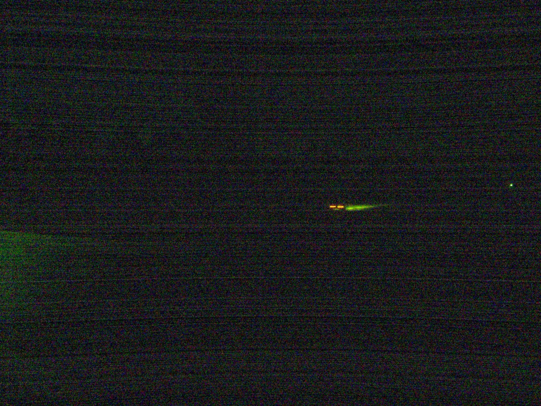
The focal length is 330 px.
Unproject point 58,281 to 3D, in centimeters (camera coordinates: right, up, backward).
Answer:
(-468, -166, -749)

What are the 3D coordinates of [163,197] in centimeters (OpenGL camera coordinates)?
(-629, 31, -1973)

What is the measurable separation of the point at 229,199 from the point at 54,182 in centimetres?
1621

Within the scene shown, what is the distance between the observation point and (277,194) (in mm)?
52832

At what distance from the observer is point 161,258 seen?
7.66 m

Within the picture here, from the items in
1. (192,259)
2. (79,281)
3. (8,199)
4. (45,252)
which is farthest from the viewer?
(8,199)

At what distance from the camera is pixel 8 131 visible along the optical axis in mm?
54920

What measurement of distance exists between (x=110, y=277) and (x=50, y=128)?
212 feet

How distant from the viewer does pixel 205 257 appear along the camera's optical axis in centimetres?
673

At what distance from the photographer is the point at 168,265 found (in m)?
7.38

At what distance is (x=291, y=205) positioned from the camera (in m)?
53.1

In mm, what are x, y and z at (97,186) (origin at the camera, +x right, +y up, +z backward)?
(-11746, 1085, -23120)

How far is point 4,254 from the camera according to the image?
1147cm

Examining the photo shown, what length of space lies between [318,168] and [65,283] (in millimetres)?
70570

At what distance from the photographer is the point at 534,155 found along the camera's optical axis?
4.81 meters

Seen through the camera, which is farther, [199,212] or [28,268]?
[199,212]

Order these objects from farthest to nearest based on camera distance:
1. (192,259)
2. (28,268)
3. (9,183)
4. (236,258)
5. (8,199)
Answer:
1. (9,183)
2. (8,199)
3. (28,268)
4. (192,259)
5. (236,258)

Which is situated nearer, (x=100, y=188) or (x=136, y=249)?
(x=136, y=249)

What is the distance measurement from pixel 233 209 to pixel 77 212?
10616 millimetres

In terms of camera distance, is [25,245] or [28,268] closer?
[28,268]

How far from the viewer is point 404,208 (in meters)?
58.8

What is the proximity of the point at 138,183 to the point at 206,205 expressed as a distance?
437 centimetres

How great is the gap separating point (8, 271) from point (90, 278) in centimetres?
257
